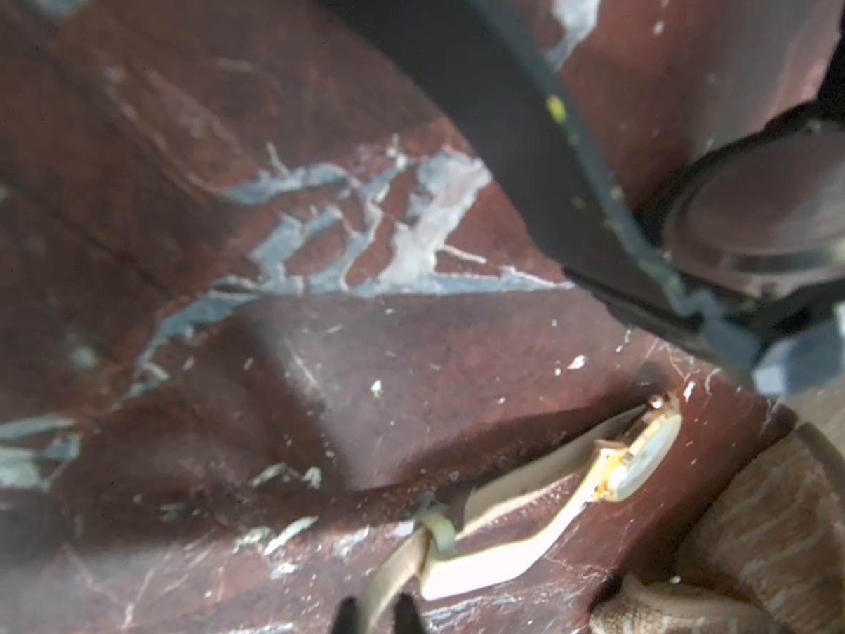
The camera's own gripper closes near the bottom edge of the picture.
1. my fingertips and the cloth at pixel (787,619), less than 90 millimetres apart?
nope
